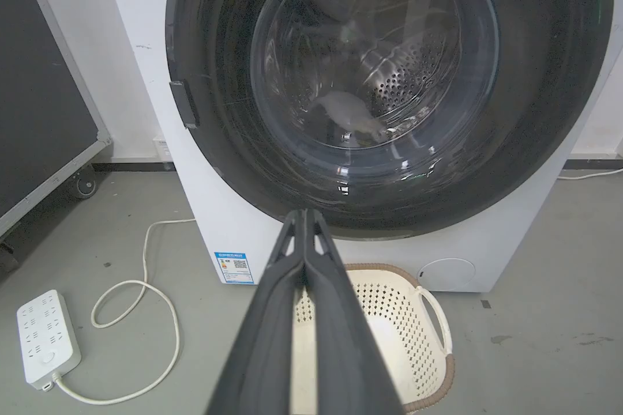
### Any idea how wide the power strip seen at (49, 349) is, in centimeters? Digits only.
11.8

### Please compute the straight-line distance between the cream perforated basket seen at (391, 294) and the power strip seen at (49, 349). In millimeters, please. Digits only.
740

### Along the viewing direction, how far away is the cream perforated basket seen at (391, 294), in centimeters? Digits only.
57.2

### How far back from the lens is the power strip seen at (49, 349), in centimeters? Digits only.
57.8

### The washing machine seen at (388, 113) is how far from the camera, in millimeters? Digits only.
430

